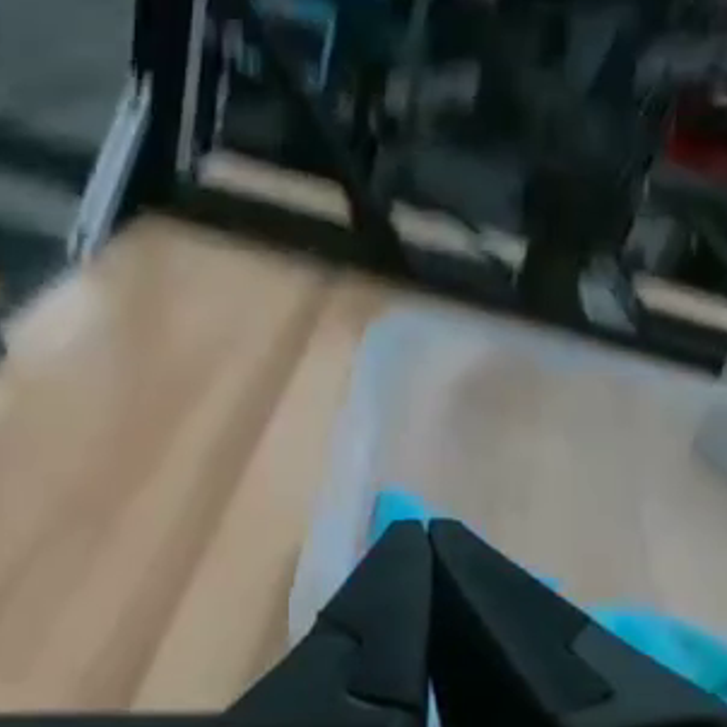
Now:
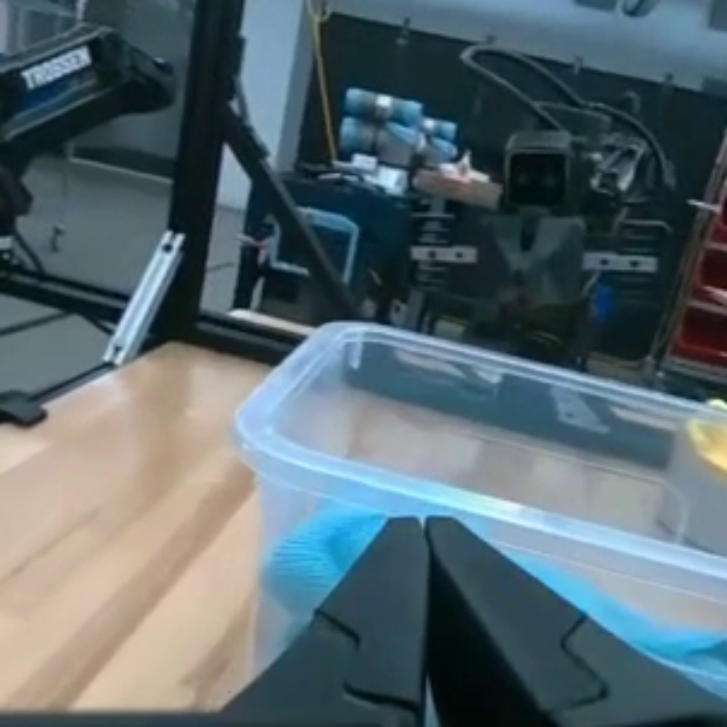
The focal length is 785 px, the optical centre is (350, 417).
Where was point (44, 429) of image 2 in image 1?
[6, 370]
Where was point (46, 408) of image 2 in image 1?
[5, 336]
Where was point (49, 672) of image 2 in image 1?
out of view
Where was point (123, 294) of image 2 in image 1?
[75, 146]
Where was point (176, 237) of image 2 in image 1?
[144, 86]
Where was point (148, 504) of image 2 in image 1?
[143, 472]
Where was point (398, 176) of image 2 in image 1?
out of view
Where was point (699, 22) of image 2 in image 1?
out of view
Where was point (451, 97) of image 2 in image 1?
out of view
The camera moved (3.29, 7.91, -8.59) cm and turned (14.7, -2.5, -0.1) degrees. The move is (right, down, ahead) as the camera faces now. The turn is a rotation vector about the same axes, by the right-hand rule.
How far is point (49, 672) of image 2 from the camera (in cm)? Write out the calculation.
In image 1: out of view, so can't triangulate
Depth ≈ 32.8 cm
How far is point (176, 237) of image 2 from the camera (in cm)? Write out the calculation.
In image 1: (144, 86)
Lens distortion: small
With the camera's turn undone = (144, 86) rotated by (-14.7, 2.5, 0.1) degrees = (194, 306)
Disparity in y = 306 - 237 = 69 px
Pixels from centre = 306 - 417 = -111 px
Depth = (focal length × move down - pixels from centre × move ahead) / disparity = (785 × 7.91 - (-111) × (-8.59)) / 69 = (6209.35 - 953.49) / 69 = 5255.86 / 69 = 76.2 cm
